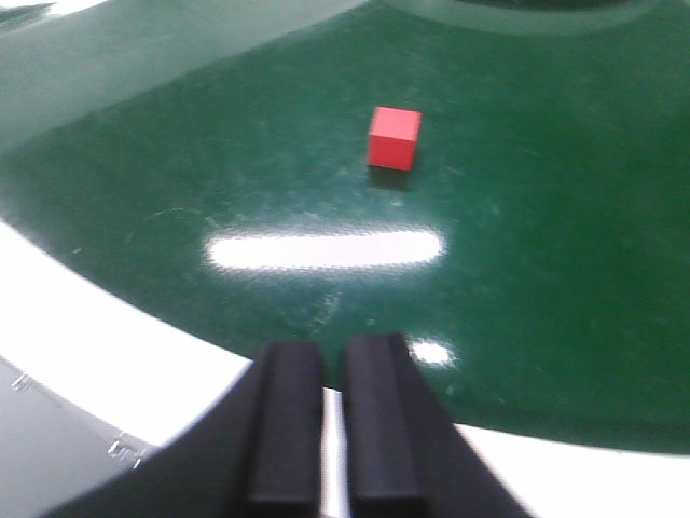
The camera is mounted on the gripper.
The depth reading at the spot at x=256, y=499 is 2.8 in.
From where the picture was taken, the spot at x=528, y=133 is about 18.4 in away.
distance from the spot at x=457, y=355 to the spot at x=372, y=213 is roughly 5.0 in
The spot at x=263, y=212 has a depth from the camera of 16.3 in.
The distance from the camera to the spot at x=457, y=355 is 13.5 in.
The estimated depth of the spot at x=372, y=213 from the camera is 16.3 in.
